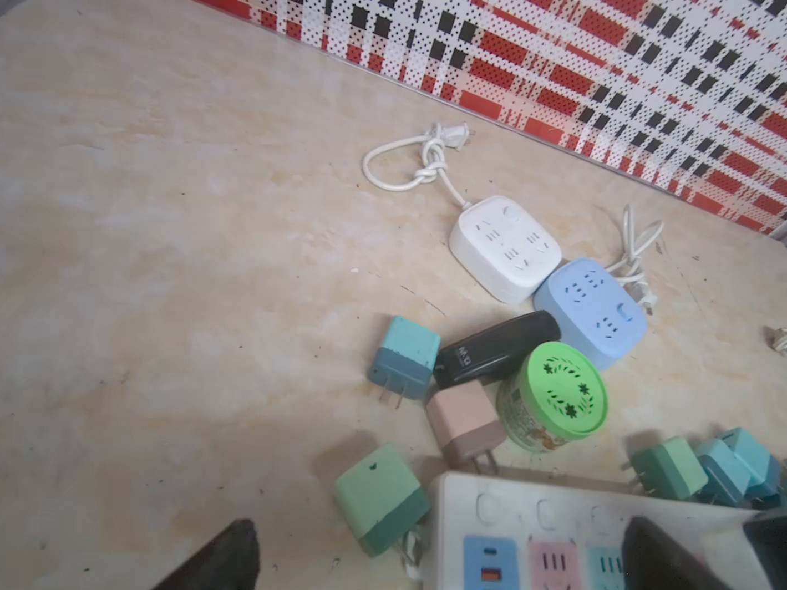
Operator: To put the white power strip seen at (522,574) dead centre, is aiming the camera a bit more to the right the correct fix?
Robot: Yes.
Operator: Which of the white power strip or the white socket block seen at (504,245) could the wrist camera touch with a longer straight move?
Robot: The white socket block.
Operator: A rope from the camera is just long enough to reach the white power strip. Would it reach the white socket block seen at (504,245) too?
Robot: No.
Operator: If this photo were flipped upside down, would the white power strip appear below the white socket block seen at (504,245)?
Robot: No.
